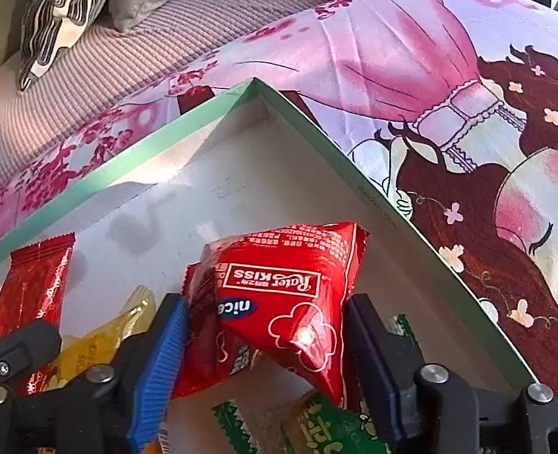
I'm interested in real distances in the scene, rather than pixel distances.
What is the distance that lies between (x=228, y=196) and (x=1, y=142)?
1.142 ft

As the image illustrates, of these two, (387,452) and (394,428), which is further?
(387,452)

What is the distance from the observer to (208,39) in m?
0.339

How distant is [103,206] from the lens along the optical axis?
0.220 m

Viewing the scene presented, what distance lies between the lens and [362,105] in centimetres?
21.5

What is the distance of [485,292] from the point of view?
13.6 cm

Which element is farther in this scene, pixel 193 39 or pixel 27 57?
pixel 27 57

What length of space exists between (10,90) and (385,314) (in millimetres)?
554

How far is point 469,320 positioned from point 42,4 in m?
0.515

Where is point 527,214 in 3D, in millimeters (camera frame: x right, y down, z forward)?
(115, -4, 145)

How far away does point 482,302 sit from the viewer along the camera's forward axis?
0.441 feet

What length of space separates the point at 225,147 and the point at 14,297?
14.7 cm

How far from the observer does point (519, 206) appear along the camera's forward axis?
5.85 inches

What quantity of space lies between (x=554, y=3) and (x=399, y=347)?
1024 millimetres

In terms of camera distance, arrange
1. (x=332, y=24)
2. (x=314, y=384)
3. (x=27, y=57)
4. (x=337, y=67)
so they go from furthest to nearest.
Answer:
(x=27, y=57)
(x=332, y=24)
(x=337, y=67)
(x=314, y=384)

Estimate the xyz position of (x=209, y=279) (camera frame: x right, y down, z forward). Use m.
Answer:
(-0.022, 0.017, 0.116)

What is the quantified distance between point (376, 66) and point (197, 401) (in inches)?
8.87

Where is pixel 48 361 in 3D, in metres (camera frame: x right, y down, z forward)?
(-0.086, 0.053, 0.116)

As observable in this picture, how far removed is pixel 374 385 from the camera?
82 mm

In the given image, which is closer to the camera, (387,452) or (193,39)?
(387,452)

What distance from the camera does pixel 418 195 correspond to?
6.75 inches

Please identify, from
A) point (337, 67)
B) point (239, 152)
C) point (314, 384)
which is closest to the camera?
point (314, 384)

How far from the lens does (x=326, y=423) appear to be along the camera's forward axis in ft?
0.349
